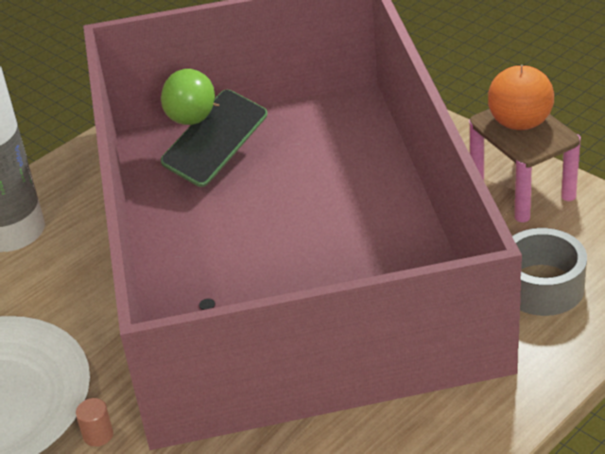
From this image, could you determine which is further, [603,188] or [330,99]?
[330,99]

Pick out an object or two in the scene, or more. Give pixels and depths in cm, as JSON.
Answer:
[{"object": "phone", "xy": [214, 138], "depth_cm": 163.8}]

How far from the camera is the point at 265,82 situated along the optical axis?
175.6cm

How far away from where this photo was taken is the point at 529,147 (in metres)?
1.502

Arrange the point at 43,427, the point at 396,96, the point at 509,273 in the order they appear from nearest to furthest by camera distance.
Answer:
the point at 509,273 < the point at 43,427 < the point at 396,96

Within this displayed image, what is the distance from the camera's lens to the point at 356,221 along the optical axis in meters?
1.561

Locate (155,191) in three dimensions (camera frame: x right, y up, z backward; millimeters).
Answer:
(-193, 46, -1644)

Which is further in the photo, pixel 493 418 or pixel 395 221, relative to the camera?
pixel 395 221

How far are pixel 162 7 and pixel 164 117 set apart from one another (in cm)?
173.5

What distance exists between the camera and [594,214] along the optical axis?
1.538 meters

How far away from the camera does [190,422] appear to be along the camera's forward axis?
4.249 ft

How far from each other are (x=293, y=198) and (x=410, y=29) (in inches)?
67.19

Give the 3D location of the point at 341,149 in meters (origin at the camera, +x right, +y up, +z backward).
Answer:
(0.053, 0.103, -1.679)

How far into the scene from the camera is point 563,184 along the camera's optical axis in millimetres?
1550

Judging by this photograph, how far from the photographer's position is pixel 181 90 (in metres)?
1.601

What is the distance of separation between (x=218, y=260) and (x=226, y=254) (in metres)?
0.013

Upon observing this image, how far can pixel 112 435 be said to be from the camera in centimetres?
132.6

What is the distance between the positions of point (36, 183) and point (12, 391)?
38.5 cm
